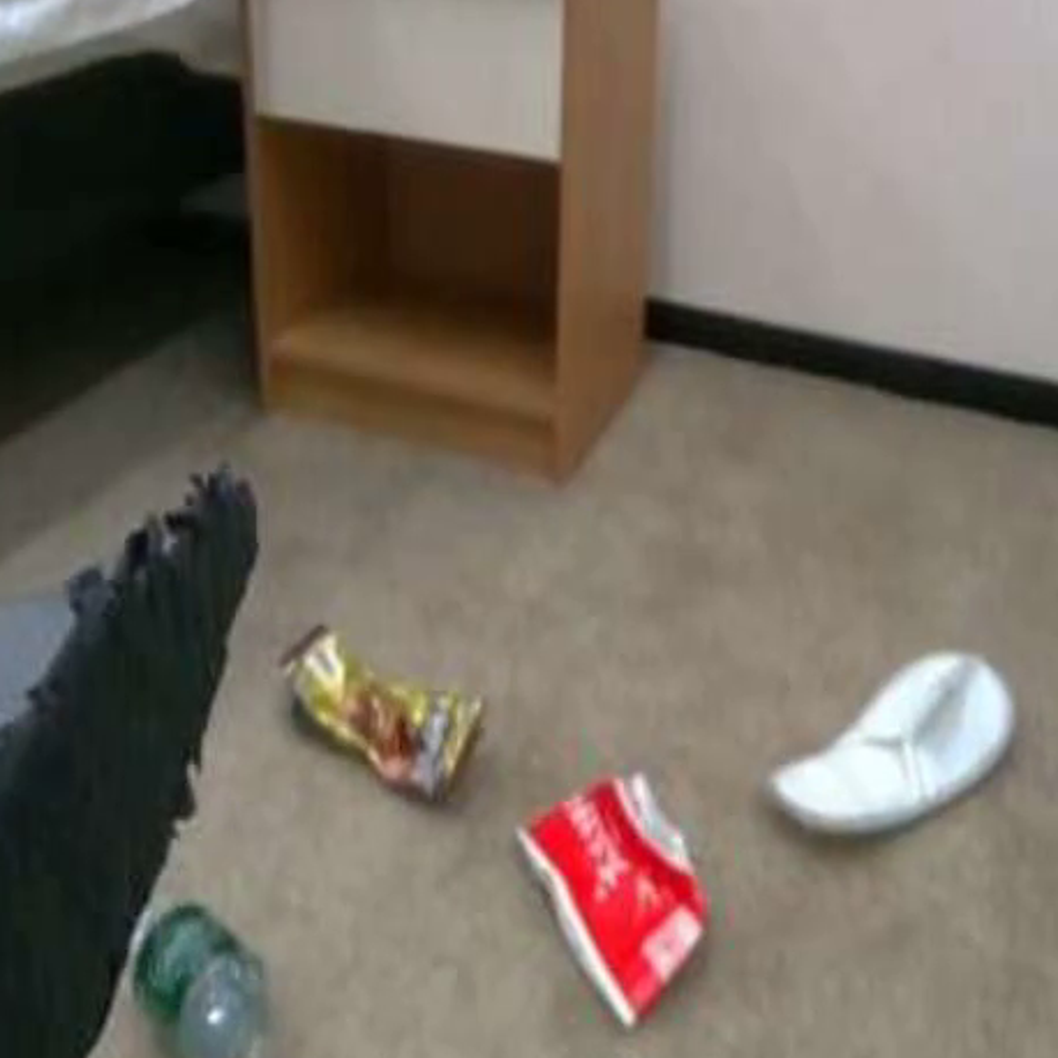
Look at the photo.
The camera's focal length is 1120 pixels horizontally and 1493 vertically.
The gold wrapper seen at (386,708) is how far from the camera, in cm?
92.2 cm

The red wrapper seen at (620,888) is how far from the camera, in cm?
78.9 cm

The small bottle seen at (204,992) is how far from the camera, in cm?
66.0 cm

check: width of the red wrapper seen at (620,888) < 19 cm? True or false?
true

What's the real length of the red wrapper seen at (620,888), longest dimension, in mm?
147 mm

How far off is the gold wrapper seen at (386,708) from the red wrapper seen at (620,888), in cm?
24.8 cm

